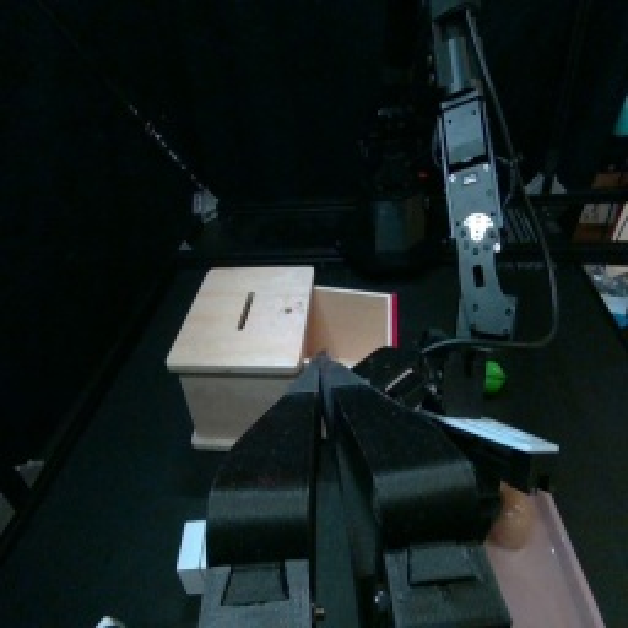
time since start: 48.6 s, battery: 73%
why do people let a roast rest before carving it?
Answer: resting lets the juices settle back into the meat so less runs out when you cut it.
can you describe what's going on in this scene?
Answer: a black gripper reaches over a dark work surface toward a pale wooden container with a slotted top. another robot arm comes in from the right, and a few small items are scattered around. the background is mostly dark.
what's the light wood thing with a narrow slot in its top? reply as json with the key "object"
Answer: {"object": "wooden box"}
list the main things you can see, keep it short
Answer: wooden box, black gripper, robot arm, green object, pink tray, small white block
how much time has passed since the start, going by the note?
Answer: 48.6 seconds have passed since the start.
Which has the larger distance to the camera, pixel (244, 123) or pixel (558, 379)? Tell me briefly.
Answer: That's pixel (244, 123).
